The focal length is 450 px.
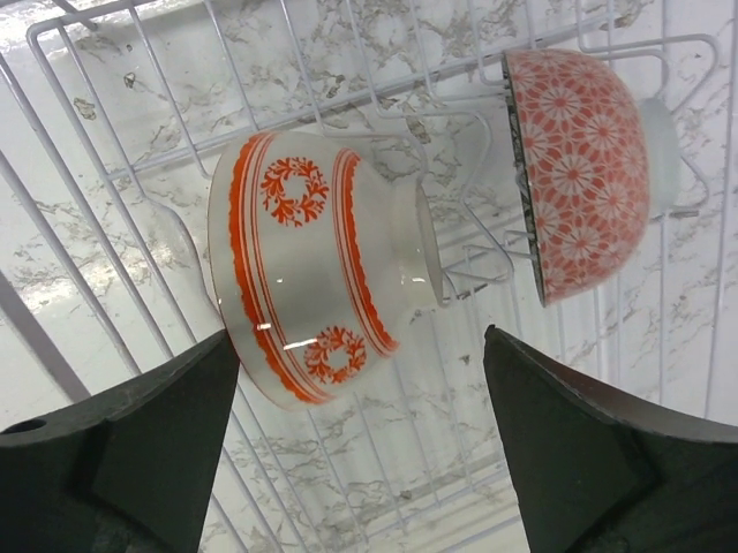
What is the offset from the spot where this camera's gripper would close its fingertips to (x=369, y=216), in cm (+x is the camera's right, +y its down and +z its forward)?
(0.3, -4.1, 0.0)

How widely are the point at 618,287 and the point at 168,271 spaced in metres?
0.31

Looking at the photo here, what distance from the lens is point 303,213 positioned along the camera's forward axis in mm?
139

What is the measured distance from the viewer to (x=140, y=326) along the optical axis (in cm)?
25.7

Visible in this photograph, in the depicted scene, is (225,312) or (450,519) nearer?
(225,312)

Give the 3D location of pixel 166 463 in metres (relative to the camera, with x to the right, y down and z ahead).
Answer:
(-0.043, 0.040, 0.095)

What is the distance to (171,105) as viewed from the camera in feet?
0.69

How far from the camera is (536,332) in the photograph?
33.5 centimetres

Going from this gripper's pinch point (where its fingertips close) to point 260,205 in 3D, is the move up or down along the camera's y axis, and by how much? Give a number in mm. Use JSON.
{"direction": "up", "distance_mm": 43}

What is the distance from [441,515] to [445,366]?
150 millimetres

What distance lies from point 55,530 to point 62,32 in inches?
8.69

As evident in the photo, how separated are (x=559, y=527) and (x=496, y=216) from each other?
0.22 metres

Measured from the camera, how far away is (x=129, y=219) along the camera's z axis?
23.8 cm

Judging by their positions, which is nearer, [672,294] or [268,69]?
[268,69]

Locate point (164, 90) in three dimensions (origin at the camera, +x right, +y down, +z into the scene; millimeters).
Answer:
(-98, -91, 216)

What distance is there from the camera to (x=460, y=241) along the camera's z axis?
29.0 centimetres

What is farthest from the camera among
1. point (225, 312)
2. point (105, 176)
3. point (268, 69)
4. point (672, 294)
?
point (672, 294)

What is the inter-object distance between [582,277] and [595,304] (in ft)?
0.61

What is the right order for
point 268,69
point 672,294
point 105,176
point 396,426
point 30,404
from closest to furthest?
1. point 105,176
2. point 268,69
3. point 30,404
4. point 396,426
5. point 672,294

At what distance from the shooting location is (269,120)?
23.6 cm

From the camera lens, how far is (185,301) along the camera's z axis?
0.849 feet

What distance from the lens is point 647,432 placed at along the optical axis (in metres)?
0.07

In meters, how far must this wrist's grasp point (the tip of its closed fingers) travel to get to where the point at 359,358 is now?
0.009

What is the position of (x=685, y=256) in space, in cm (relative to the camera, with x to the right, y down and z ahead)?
(24.7, -1.7, 34.6)

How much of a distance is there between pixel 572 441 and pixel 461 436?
0.932ft

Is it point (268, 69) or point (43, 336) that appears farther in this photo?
point (268, 69)

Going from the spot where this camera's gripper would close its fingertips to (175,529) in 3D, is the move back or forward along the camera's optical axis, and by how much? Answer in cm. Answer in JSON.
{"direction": "back", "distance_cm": 5.0}
